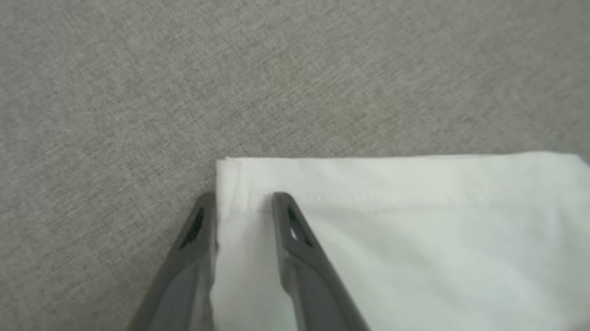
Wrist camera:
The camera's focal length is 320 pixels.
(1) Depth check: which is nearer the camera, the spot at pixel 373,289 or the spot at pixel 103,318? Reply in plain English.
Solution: Depth-wise, of the spot at pixel 373,289 and the spot at pixel 103,318, the nearer is the spot at pixel 103,318.
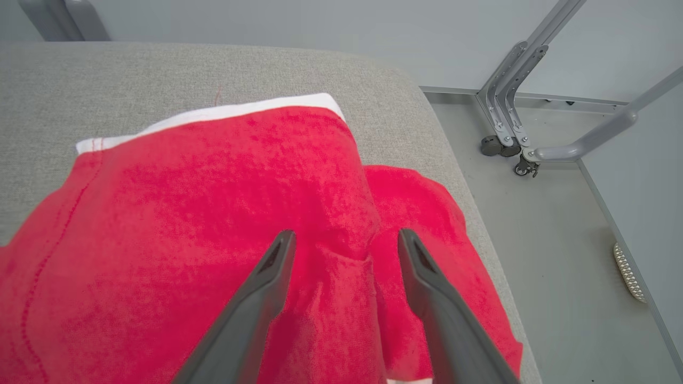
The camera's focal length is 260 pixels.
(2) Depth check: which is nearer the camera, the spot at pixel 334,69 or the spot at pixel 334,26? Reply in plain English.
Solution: Depth-wise, of the spot at pixel 334,69 and the spot at pixel 334,26, the nearer is the spot at pixel 334,69.
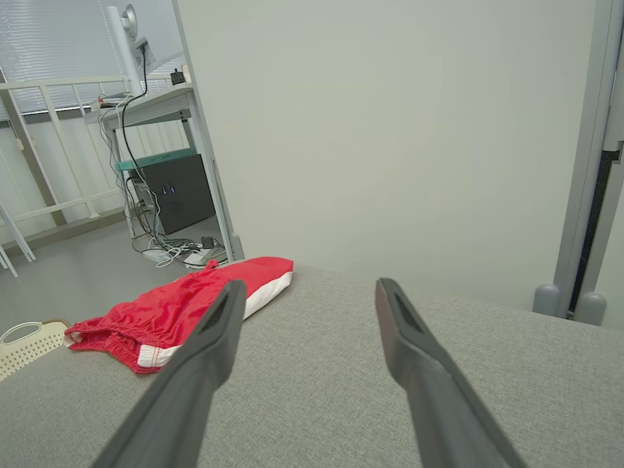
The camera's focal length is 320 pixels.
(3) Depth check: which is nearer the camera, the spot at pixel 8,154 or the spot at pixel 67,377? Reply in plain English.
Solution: Depth-wise, of the spot at pixel 8,154 and the spot at pixel 67,377, the nearer is the spot at pixel 67,377.
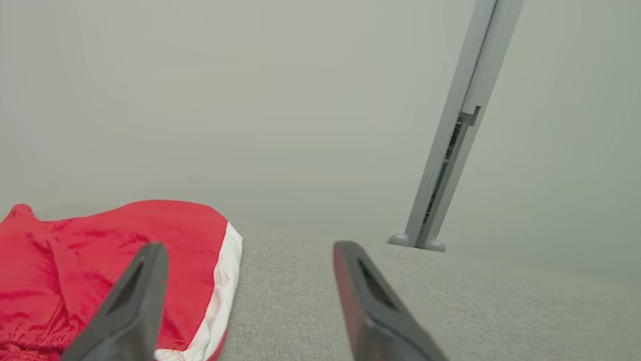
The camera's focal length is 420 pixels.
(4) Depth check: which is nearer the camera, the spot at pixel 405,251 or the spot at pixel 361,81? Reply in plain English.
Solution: Depth-wise, of the spot at pixel 405,251 and the spot at pixel 361,81, the nearer is the spot at pixel 405,251.
